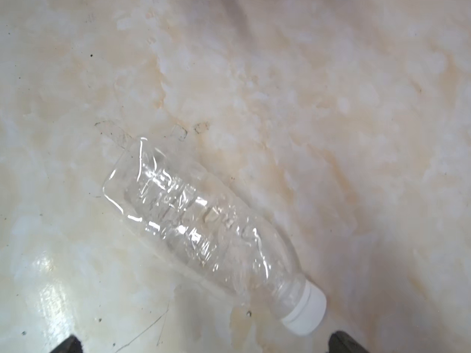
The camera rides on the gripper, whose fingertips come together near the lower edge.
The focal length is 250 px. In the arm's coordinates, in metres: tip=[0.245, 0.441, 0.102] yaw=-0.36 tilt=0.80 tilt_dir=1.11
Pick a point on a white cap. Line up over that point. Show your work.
White cap: pixel (304, 318)
Where the gripper would land: (189, 323)
Error right in the image ≈ 0.083 m
Error up in the image ≈ 0.002 m
Image right, in the arm's axes = (cos(yaw), sin(yaw)) = (cos(-0.36), sin(-0.36)) = (0.936, -0.352)
Image up, in the arm's axes = (-sin(yaw), cos(yaw)) = (0.352, 0.936)
Move = error right × image right + error up × image up = 0.083 × (0.936, -0.352) + 0.002 × (0.352, 0.936) = (0.078, -0.027) m
New position = tip + move = (0.245, 0.441) + (0.078, -0.027) = (0.323, 0.414) m
Length of the move = √(0.078² + (-0.027)²) = 0.083 m
Lined up before the move (within 0.02 m)? 0.083 ≥ 0.02, so no
